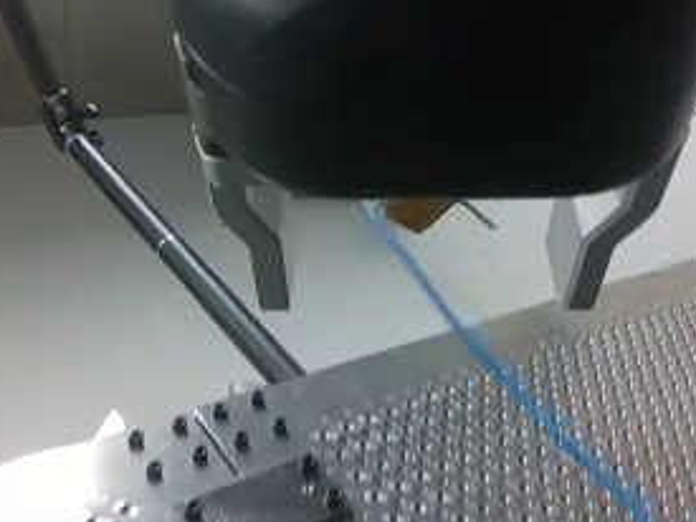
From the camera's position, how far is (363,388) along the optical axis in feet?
1.908

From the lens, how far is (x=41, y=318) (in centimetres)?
168.7

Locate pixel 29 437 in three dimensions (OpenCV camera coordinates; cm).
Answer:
(-56.2, 31.0, 137.3)

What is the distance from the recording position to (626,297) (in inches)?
31.08

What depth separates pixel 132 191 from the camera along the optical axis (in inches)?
32.79

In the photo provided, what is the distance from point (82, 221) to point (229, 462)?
1.717 meters

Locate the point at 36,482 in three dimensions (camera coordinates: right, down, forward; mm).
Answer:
(-181, 129, 453)

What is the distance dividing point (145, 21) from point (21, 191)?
2.465 feet

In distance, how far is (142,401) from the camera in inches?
59.30

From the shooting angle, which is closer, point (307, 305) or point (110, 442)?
point (110, 442)

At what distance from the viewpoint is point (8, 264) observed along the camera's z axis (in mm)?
1840

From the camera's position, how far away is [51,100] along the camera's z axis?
91.5cm

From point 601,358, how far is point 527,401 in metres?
0.115

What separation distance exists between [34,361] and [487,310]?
3.505 ft

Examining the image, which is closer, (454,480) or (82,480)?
(82,480)

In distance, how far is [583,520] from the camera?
0.506m

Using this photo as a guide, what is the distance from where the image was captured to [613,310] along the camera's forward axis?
2.491 ft

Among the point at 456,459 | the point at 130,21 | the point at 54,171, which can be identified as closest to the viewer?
the point at 456,459

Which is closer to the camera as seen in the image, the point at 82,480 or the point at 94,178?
the point at 82,480

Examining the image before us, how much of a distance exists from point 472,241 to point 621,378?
4.336 feet

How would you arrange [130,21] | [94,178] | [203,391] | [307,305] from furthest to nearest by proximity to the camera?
[130,21] > [307,305] > [203,391] > [94,178]

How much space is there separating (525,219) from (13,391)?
3.792ft

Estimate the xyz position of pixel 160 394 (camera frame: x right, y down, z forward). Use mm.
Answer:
(-371, 264, 1535)
